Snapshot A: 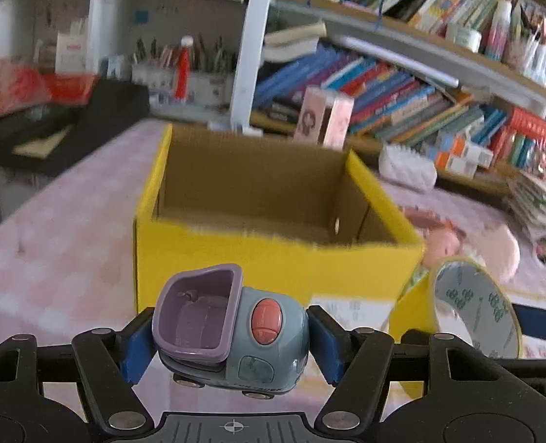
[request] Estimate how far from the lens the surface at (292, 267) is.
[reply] 277mm
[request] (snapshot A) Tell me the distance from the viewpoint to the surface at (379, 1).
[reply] 658mm
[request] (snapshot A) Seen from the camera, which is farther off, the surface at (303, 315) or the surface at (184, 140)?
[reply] the surface at (184, 140)
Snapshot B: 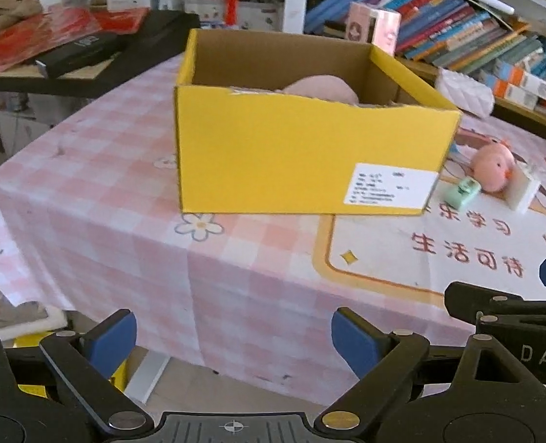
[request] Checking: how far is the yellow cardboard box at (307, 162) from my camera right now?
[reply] 289mm
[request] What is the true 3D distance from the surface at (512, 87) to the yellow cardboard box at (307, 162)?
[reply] 661mm
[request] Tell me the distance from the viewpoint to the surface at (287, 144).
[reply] 275mm
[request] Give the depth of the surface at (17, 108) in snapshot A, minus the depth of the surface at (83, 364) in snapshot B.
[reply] 490mm
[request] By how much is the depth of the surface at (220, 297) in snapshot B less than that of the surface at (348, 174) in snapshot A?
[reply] 150mm
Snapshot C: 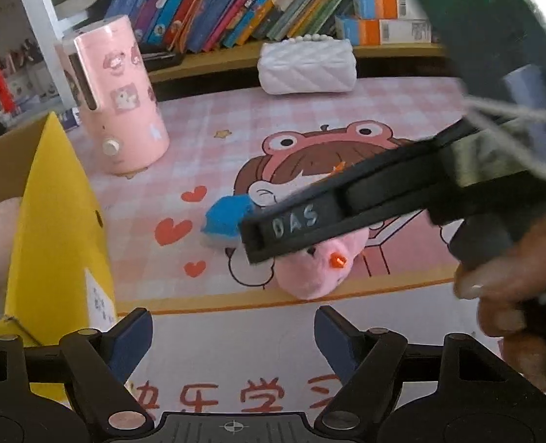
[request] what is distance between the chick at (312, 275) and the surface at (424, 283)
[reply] 82mm
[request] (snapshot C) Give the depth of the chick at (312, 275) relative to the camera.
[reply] 207mm
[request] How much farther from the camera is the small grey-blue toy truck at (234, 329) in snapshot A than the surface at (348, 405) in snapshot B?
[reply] 47mm
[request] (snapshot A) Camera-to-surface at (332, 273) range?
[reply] 287mm
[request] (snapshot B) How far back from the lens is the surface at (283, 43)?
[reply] 413mm
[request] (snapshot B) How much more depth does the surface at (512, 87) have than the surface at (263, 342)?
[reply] 316mm
